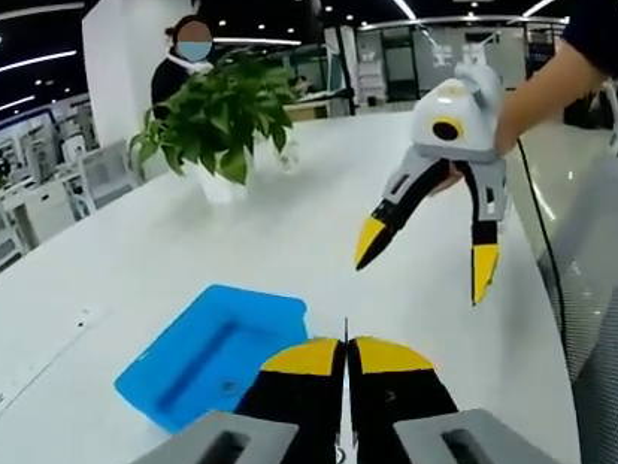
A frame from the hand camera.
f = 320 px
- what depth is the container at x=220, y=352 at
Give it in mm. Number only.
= 311
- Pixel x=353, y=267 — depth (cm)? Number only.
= 41.4
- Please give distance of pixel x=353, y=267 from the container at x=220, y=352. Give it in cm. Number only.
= 20.3
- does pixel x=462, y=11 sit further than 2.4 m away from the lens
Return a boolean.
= true
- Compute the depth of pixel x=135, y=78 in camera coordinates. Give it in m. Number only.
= 2.577
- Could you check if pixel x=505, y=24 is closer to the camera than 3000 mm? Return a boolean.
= false
